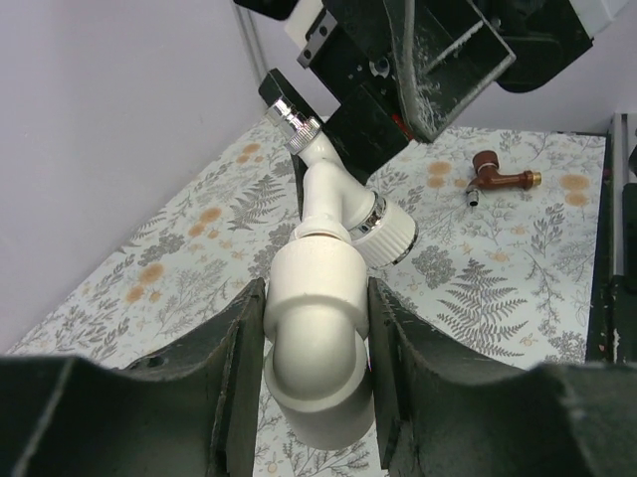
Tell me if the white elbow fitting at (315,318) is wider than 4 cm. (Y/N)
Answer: N
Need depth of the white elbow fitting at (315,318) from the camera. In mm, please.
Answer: about 120 mm
